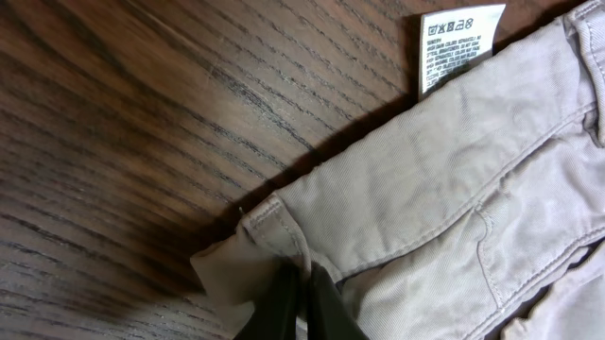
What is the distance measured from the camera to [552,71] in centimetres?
11.0

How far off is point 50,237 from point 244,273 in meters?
0.048

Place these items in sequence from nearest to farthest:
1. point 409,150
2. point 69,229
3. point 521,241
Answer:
point 69,229, point 409,150, point 521,241

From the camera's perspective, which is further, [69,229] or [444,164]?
[444,164]

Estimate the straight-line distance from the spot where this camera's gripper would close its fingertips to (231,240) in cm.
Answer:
2.6

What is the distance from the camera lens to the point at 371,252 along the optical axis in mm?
100

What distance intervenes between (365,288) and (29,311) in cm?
9.2

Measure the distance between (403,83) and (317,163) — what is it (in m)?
0.035

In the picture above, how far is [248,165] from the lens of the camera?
0.268ft

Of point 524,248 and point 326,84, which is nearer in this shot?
point 326,84

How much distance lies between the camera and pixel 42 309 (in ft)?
0.248

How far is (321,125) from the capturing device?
0.086 metres

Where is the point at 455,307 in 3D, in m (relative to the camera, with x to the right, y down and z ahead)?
(0.060, 0.054, 0.121)

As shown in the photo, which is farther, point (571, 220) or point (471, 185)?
point (571, 220)

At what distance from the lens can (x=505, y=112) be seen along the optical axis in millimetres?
108

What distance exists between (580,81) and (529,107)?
0.026 m

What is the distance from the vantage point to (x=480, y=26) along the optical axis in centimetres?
9.4

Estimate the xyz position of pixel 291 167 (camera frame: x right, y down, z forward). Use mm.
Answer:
(-3, -1, 86)

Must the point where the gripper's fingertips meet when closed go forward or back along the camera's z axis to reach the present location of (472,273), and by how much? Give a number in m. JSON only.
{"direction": "forward", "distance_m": 0.024}

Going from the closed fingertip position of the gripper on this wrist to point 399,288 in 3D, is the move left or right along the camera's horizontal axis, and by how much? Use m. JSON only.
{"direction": "right", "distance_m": 0.034}

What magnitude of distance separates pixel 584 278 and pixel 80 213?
21.6cm

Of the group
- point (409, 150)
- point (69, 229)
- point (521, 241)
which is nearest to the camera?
point (69, 229)

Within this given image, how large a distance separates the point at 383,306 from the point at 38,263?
0.326 ft

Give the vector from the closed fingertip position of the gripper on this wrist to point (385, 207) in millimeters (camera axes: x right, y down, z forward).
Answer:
(27, -22, 2)

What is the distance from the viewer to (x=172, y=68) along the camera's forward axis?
72mm

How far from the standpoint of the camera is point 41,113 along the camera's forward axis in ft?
0.216

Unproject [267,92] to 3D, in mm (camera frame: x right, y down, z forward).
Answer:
(-10, -20, 79)
